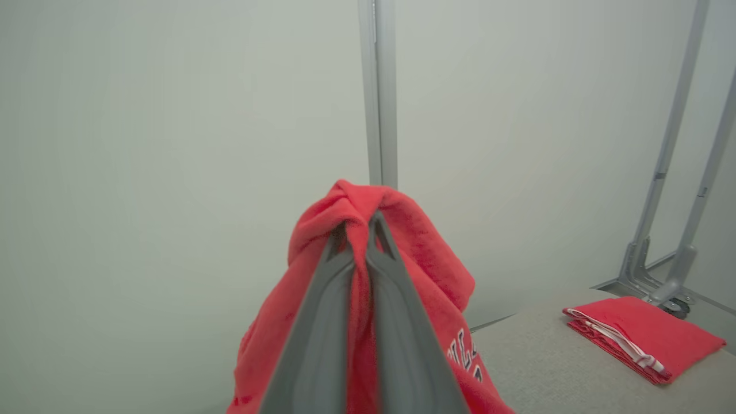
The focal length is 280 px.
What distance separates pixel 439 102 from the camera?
655 millimetres

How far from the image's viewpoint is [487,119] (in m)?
0.709

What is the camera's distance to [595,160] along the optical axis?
2.839 ft

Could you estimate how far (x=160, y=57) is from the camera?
1.471ft

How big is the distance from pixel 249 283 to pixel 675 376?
2.546 ft

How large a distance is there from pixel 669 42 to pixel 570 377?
3.330 feet

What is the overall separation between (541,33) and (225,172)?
2.576 feet

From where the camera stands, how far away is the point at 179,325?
58.4cm

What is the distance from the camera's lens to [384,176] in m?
0.665

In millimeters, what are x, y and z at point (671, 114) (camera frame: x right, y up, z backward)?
(1022, 266, -901)

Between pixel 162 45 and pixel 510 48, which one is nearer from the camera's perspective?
pixel 162 45

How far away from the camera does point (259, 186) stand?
56.4cm

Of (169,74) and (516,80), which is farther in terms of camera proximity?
(516,80)

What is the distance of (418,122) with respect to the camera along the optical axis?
654 mm

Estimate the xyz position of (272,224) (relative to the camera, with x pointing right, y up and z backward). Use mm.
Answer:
(-203, -64, -595)

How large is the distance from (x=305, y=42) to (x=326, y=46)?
4.0 centimetres
